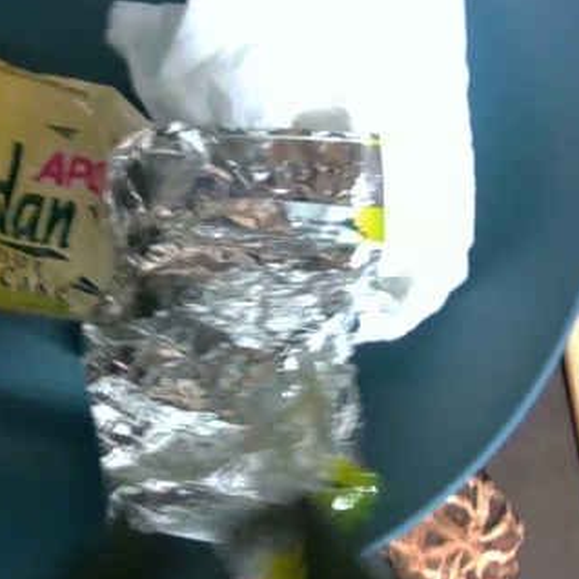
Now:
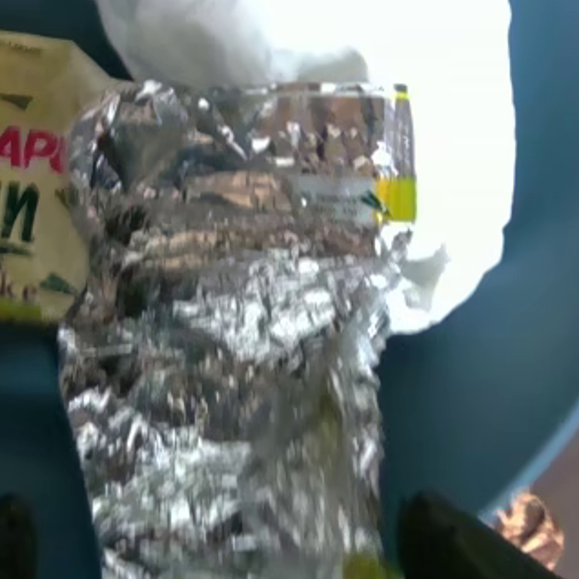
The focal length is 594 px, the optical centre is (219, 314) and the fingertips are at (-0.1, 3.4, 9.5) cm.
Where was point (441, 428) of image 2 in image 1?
[412, 422]
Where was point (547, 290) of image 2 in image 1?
[502, 307]
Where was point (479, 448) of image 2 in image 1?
[441, 438]
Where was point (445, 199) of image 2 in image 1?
[418, 229]
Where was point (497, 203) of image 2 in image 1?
[463, 233]
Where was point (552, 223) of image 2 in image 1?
[507, 251]
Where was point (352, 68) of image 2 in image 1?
[338, 118]
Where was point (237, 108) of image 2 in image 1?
[242, 146]
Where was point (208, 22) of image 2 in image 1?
[217, 77]
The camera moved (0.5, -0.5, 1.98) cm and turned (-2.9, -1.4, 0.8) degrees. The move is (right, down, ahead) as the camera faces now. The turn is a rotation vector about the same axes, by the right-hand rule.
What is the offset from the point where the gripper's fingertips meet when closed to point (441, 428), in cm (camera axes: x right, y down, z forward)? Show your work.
In image 1: (412, 422)
Lens distortion: small
Without the rotation = (412, 422) rotated by (2.9, 1.4, -0.8) degrees = (428, 389)
Parallax in y = 389 - 428 = -39 px
Pixels from centre = 389 - 314 = 75 px
Depth = (focal length × move down - pixels from centre × move ahead) / parallax = (594 × (-0.5) - 75 × 1.98) / (-39) = (-297 - 148.5) / (-39) = -445.5 / (-39) = 11.4 cm
Right of the camera = (x - centre x) × depth / focal length = (441 - 219) × 11.4 / 594 = 4.3 cm
Down from the camera = (y - centre y) × depth / focal length = (428 - 314) × 11.4 / 594 = 2.2 cm
From the fingertips = (right, down, depth) - fingertips = (4.3, 2.2, 11.4) - (-0.1, 3.4, 9.5) = (4.4, -1.2, 1.9) cm
Between the fingers? no
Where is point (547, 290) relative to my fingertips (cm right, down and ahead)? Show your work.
In image 1: (502, 307)
Lens distortion: small
Without the rotation = (502, 307) rotated by (2.9, 1.4, -0.8) degrees = (520, 273)
Parallax in x = 520 - 547 = -27 px
Pixels from centre = 520 - 219 = 301 px
Depth = (focal length × move right - pixels from centre × move ahead) / parallax = (594 × 0.5 - 301 × 1.98) / (-27) = (297 - 595.98) / (-27) = -298.98 / (-27) = 11.1 cm
Right of the camera = (x - centre x) × depth / focal length = (547 - 219) × 11.1 / 594 = 6.1 cm
Down from the camera = (y - centre y) × depth / focal length = (290 - 314) × 11.1 / 594 = -0.4 cm
From the fingertips = (right, down, depth) - fingertips = (6.1, -0.4, 11.1) - (-0.1, 3.4, 9.5) = (6.2, -3.8, 1.6) cm
Between the fingers? no
